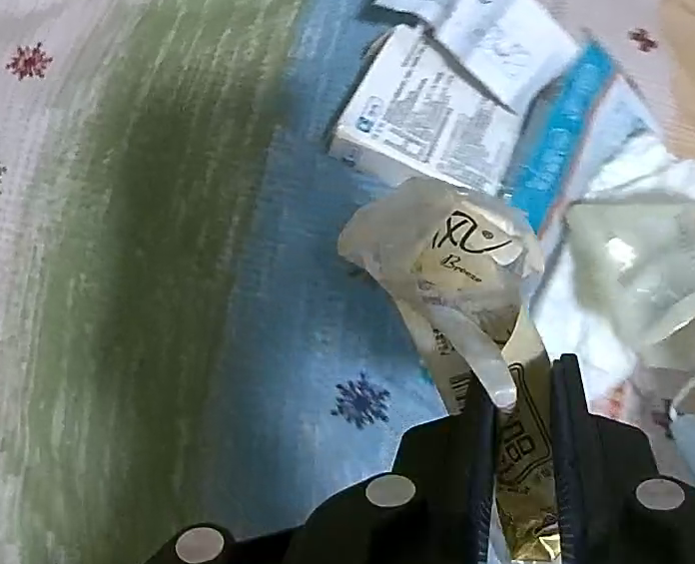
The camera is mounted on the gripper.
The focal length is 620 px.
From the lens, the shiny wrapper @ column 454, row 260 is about 12 centimetres away.
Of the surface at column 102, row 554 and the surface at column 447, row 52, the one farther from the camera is the surface at column 447, row 52.
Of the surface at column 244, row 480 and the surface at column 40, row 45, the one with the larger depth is the surface at column 40, row 45.
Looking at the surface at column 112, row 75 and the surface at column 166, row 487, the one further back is the surface at column 112, row 75.
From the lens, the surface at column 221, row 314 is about 25 centimetres away.
